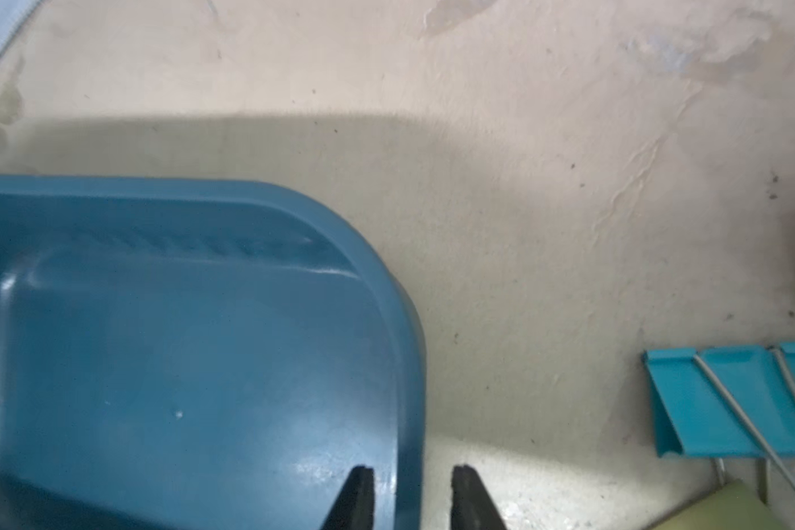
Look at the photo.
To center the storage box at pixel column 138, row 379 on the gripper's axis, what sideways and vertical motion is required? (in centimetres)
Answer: Left: 12.7 cm, then down: 3.2 cm
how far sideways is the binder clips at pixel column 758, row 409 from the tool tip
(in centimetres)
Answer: Right: 10.1 cm
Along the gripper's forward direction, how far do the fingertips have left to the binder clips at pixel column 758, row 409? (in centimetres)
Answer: 2.3 cm
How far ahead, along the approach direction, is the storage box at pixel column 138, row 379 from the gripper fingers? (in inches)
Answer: 2.9 in
